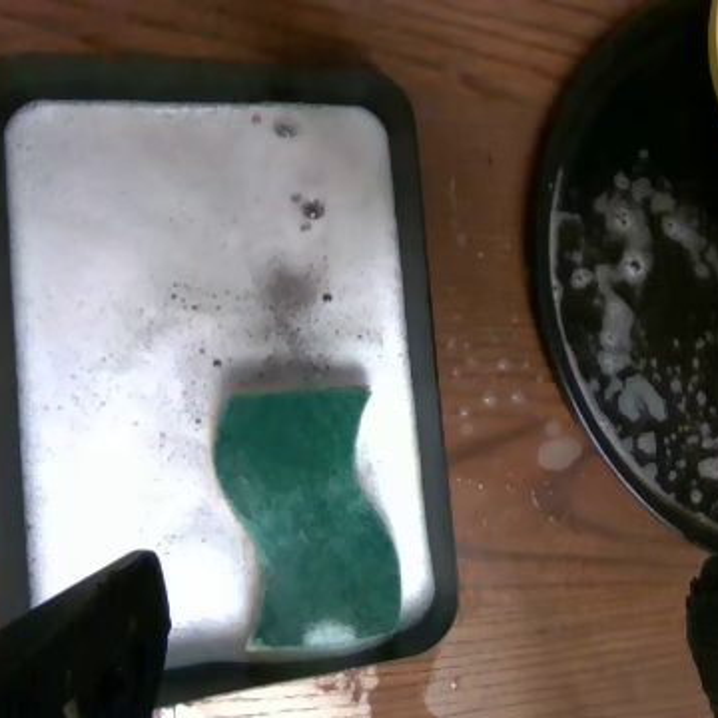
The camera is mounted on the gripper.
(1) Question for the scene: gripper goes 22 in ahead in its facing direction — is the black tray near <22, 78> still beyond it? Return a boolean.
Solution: false
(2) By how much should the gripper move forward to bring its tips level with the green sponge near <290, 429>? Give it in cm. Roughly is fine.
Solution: 17 cm
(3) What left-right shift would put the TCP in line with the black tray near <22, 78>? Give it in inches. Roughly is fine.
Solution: left by 7 in
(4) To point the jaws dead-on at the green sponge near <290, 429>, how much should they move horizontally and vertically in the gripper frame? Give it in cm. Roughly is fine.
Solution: left by 6 cm, then down by 8 cm
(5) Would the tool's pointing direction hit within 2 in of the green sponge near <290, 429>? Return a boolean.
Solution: false
